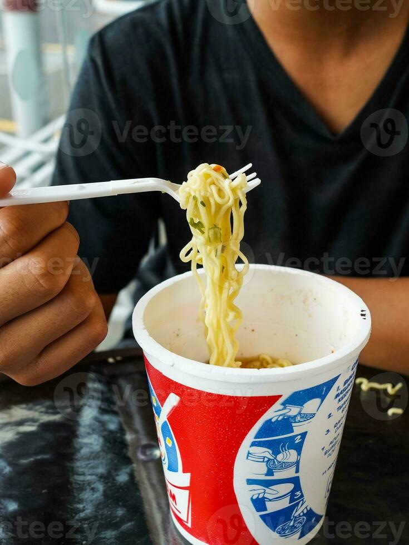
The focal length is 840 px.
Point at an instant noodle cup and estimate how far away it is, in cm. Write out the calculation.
Location: (253, 414)
Endpoints: (233, 543), (271, 267)
Apparent size = √((271 − 233)² + (543 − 267)²) = 279 px
Real size ≈ 12.0 cm
Depth = focal length × real size / apparent size = 840 × 12.0 / 279 = 36.1 cm
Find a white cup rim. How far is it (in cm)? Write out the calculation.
Location: (249, 372)
Endpoints: (137, 341), (368, 337)
Apparent size = √((368 − 137)² + (341 − 337)²) = 231 px
Real size ≈ 9.4 cm
Depth = focal length × real size / apparent size = 840 × 9.4 / 231 = 34.2 cm
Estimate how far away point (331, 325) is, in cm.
40.0
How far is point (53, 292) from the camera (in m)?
0.379
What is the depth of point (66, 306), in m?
0.388
